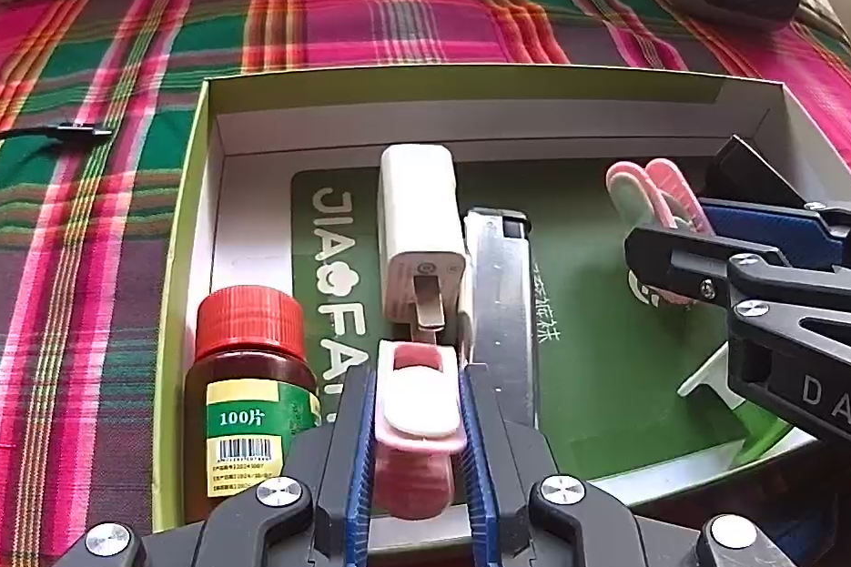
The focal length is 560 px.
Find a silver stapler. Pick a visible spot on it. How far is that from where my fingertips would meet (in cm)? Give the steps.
Where the fingertips would meet: at (410, 384), depth ≈ 13.1 cm
Silver stapler: at (501, 294), depth ≈ 15.5 cm
Ahead = object depth - fingertip depth = 15.5 - 13.1 = 2.4 cm
Right of the fingertips ≈ 2.6 cm
Down from the fingertips ≈ -1.9 cm
Distance = √(ahead² + right² + down²) = √(2.4² + 2.6² + (-1.9)²) = 4.0 cm
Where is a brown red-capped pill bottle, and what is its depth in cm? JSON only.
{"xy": [247, 394], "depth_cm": 10.7}
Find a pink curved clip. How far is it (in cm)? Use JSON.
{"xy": [650, 189], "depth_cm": 16.5}
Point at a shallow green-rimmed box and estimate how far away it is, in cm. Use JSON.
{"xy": [486, 80], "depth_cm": 18.8}
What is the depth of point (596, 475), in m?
0.13
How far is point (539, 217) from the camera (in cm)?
18.8
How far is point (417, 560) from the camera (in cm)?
10.6
